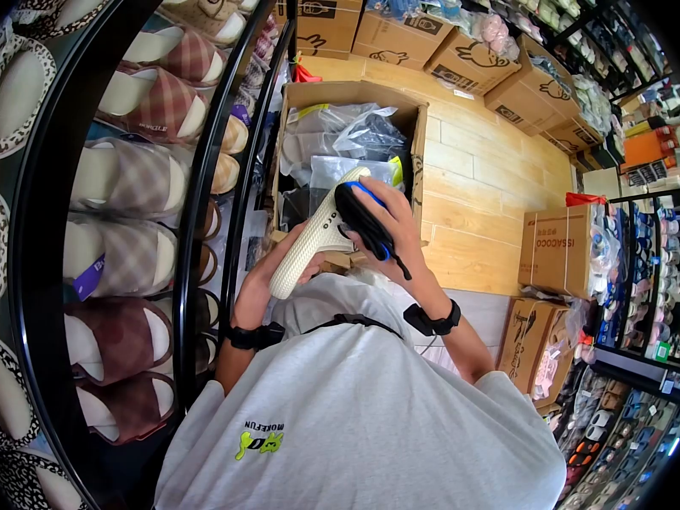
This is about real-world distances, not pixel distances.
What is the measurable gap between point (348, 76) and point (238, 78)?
1.605m

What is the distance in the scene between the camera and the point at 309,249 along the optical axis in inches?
13.84

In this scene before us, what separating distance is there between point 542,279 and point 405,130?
1576 mm

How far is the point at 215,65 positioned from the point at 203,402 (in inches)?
20.37

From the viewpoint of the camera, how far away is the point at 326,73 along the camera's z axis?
1.528m

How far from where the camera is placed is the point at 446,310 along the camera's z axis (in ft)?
1.294

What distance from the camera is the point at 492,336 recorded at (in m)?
1.676

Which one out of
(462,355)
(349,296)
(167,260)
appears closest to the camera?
(167,260)

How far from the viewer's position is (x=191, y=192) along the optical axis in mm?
309

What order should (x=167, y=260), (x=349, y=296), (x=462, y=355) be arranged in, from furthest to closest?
(x=349, y=296)
(x=462, y=355)
(x=167, y=260)

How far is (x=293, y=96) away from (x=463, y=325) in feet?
2.648

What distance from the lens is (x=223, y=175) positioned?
1.662 feet

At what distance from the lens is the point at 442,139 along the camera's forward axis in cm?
167.3

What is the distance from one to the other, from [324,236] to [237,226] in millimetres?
313

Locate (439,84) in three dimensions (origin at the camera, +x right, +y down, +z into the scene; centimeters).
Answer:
(82.8, -137.9, 168.1)

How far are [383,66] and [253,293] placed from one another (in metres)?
1.908

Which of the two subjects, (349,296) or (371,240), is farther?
(349,296)

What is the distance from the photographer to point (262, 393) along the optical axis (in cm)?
26.5

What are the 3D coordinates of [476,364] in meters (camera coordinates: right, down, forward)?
(0.248, 0.194, 0.393)

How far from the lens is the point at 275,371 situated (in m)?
0.298

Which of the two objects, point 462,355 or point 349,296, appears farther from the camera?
point 349,296

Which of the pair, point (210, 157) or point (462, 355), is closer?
point (210, 157)

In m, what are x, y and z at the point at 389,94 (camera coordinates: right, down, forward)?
(0.168, -0.526, 0.729)
